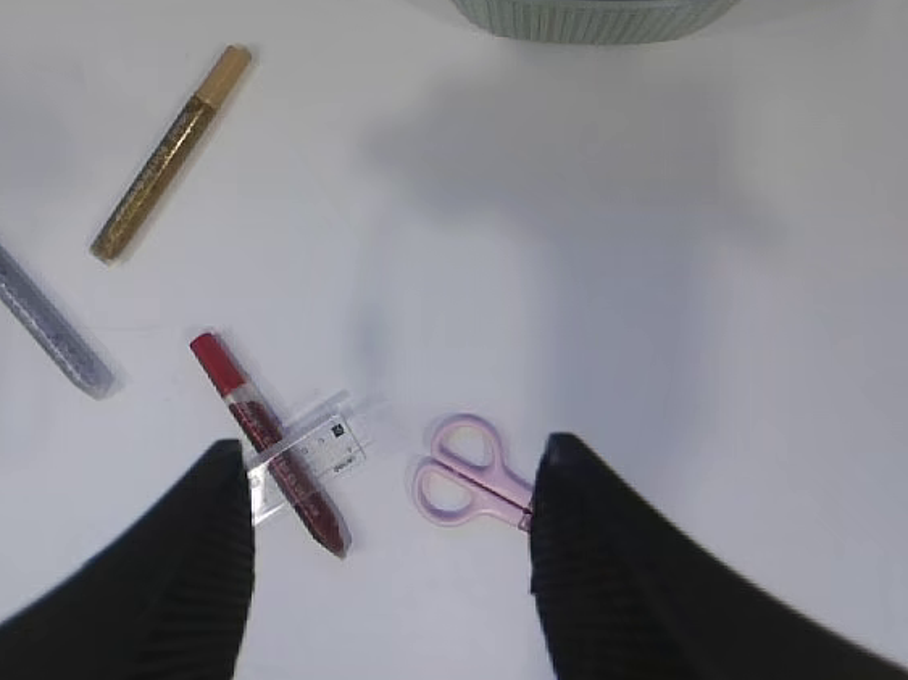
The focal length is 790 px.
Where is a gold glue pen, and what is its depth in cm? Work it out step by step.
Position in the image: (195, 115)
Edges: (101, 258), (241, 47)
Size in pixels = √((241 - 101)² + (258 - 47)²) = 253 px
Real size ≈ 13.1 cm
Depth = focal length · real size / size in pixels = 790 · 13.1 / 253 = 40.9 cm
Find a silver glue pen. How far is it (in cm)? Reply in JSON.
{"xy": [7, 279], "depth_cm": 41.7}
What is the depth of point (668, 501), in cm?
37.2
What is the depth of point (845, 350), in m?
0.366
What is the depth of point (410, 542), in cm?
38.7
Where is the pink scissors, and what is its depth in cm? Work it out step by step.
Position in the image: (500, 497)
Edges: (471, 519), (477, 416)
Size in pixels = √((477 - 471)² + (519 - 416)²) = 103 px
Real size ≈ 5.0 cm
Depth = focal length · real size / size in pixels = 790 · 5.0 / 103 = 38.3 cm
